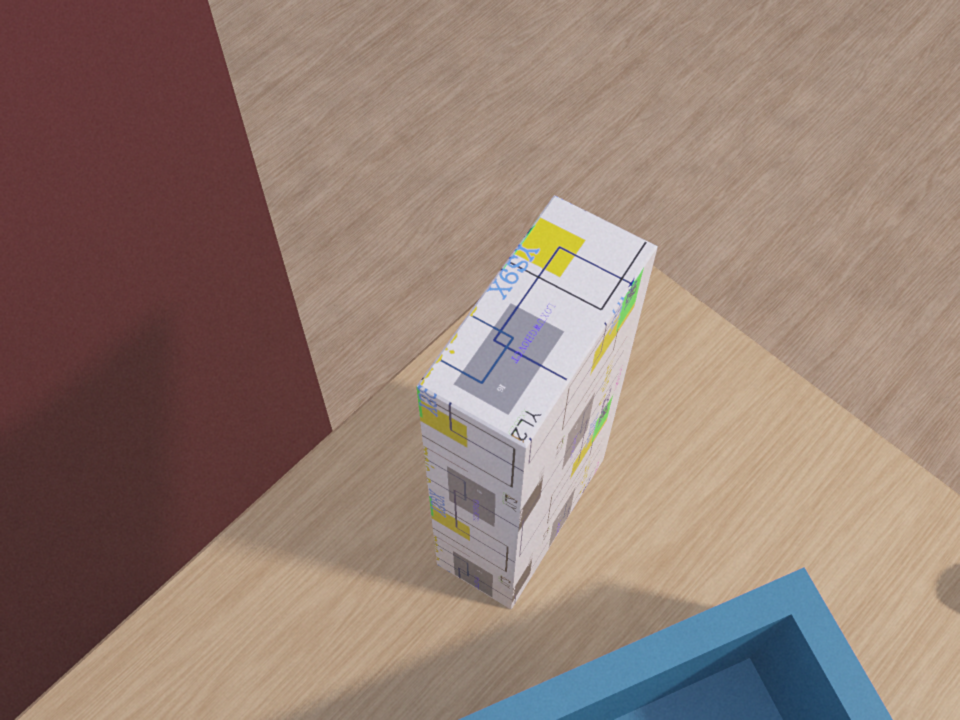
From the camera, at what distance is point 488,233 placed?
164.6 centimetres

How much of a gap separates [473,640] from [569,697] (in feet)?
0.299

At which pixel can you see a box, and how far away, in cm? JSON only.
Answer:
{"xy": [530, 396], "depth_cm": 33.4}

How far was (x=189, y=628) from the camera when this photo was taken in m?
0.483

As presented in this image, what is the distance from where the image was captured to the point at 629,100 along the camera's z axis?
1764 millimetres

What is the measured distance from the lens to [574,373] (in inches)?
13.33

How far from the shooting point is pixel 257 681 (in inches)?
18.61

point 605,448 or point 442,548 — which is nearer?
point 442,548

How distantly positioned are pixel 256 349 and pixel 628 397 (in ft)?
2.279

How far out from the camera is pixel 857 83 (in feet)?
5.841

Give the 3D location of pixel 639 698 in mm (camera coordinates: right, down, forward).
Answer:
(63, 134, 438)

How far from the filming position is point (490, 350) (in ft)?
1.121

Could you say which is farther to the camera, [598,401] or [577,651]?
[577,651]

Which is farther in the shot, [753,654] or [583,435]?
[753,654]

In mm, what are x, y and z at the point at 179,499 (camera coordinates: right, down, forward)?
(-337, 157, 1242)

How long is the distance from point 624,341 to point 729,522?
14.9 cm

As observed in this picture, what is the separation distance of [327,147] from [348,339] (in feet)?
1.131

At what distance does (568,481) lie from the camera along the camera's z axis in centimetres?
44.7
